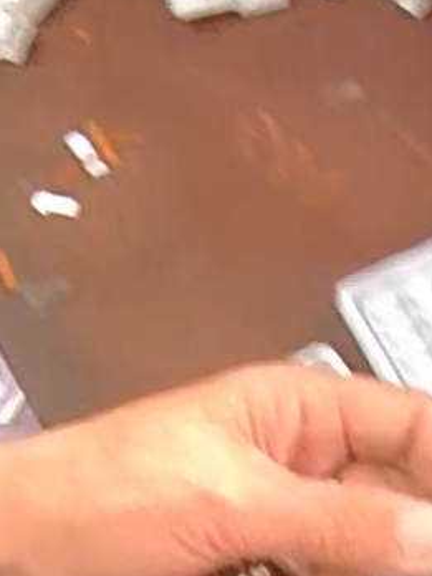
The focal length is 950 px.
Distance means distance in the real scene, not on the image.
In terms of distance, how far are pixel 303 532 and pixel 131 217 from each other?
214 millimetres

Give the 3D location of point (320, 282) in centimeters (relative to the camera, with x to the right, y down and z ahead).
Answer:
(4.4, -0.2, 39.6)

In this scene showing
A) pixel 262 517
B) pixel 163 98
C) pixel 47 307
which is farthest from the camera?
pixel 163 98

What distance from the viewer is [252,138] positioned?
0.429m

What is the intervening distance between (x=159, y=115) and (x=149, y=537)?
0.795 feet

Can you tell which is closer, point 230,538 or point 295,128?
point 230,538

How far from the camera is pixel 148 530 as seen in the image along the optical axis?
0.787 feet

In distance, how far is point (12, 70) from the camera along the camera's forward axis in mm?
463

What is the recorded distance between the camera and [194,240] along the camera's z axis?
0.417 meters

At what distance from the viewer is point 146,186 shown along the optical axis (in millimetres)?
428

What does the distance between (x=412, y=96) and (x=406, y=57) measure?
23 millimetres

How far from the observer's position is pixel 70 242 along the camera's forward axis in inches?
16.32

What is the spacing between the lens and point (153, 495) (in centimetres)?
24.1

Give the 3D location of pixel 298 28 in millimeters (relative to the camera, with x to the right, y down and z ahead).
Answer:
(40, -122, 453)

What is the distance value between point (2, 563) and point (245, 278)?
181 mm

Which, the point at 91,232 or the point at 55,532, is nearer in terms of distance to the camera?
the point at 55,532

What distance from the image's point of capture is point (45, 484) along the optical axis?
0.251 metres

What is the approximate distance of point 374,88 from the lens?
0.437 m

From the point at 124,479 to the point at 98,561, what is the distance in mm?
23

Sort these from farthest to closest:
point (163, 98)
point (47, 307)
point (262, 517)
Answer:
1. point (163, 98)
2. point (47, 307)
3. point (262, 517)

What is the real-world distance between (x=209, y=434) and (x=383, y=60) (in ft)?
0.829

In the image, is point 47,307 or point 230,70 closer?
point 47,307

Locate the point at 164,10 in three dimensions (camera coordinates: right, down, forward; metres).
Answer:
(-0.023, -0.130, 0.458)
